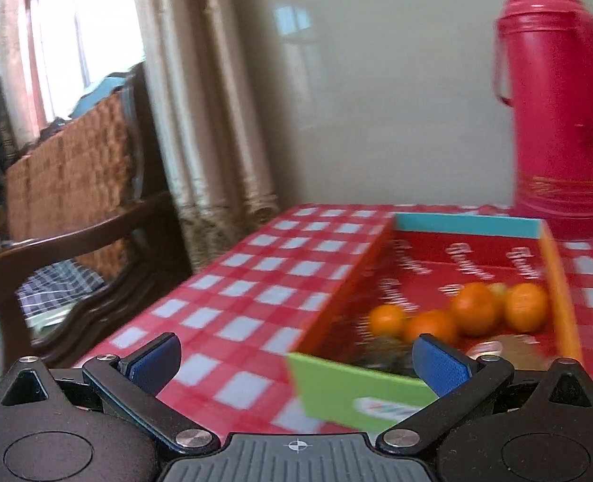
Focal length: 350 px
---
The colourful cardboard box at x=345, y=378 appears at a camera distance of 17.9 centimeters.
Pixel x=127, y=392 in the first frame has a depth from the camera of 7.4 centimeters.
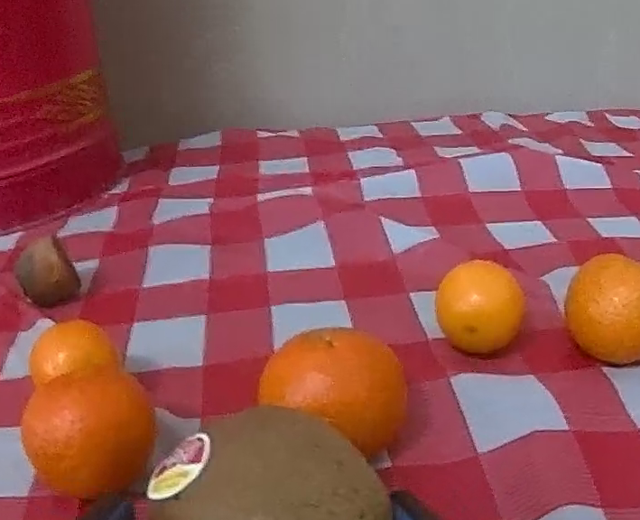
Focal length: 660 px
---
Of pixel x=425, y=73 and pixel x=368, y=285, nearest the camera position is pixel x=368, y=285.
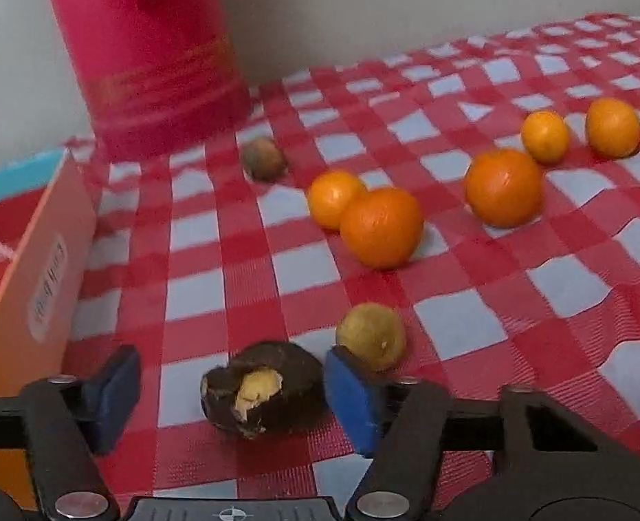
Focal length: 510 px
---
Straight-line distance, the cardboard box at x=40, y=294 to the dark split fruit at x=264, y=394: 12.6 centimeters.
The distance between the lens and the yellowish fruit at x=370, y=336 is 18.2 centimeters.
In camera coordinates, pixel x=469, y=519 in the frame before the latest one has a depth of 16.8 centimeters.
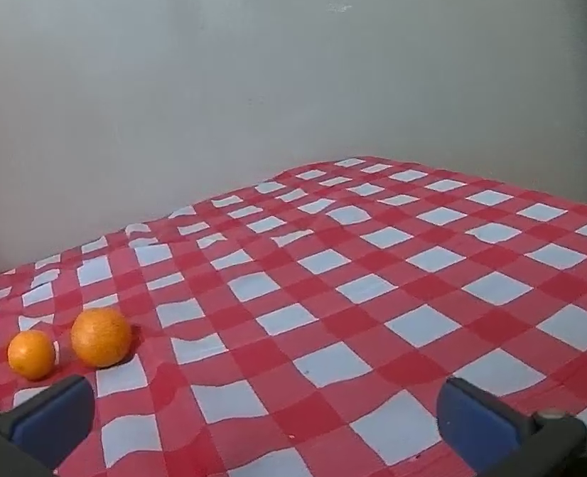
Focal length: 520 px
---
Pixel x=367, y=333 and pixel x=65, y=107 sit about 45.8 centimeters from each other.
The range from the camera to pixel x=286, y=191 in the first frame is 74.5 centimeters.
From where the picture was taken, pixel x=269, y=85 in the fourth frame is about 65.2 centimeters away.
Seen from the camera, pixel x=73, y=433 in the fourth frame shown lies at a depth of 11.0 centimeters.
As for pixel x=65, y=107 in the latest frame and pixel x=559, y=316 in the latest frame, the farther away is pixel x=65, y=107 in the latest frame.
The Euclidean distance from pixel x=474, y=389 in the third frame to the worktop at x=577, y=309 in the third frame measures 6.2 centimeters.
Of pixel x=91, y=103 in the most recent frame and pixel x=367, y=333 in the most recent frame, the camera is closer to pixel x=367, y=333 in the most recent frame.
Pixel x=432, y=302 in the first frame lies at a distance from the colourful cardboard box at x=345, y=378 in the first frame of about 16.6 centimeters.
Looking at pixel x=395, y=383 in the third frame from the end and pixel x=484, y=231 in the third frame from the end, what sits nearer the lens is pixel x=395, y=383 in the third frame from the end.
